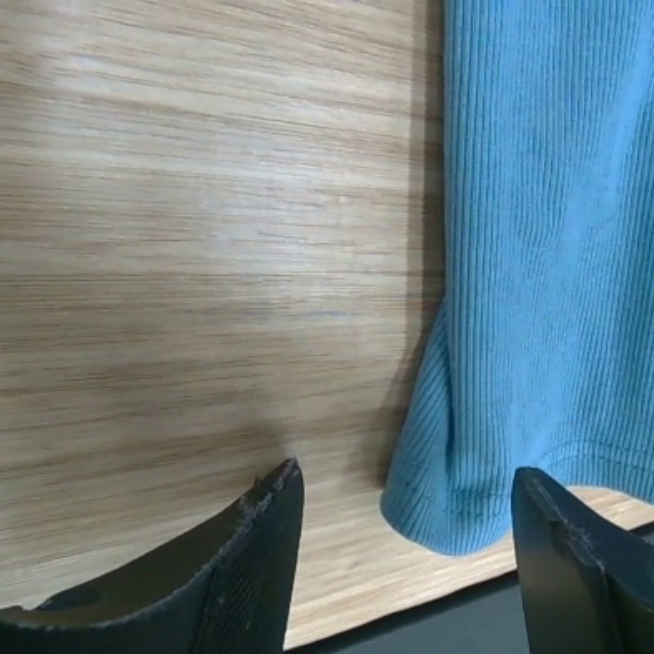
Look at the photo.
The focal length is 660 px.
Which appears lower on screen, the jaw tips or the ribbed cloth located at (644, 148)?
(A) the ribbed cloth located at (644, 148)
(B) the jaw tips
(B)

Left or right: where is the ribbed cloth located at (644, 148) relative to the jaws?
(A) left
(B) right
(B)

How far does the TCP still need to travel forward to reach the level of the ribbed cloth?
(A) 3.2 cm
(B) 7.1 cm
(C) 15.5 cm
(B)

